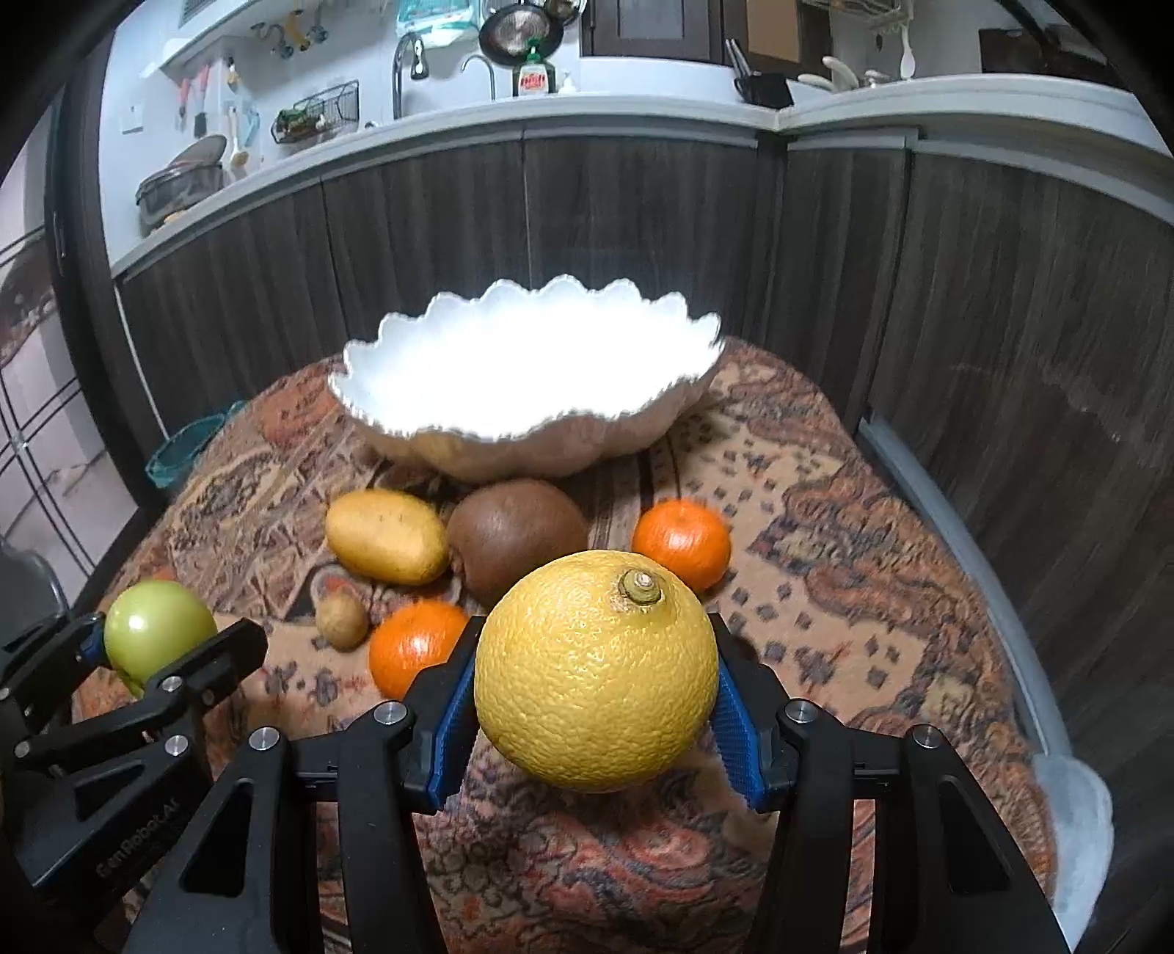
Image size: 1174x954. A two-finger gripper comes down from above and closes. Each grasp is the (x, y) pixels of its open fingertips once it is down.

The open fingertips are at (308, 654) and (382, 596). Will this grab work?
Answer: Yes

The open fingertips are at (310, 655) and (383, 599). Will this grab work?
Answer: Yes

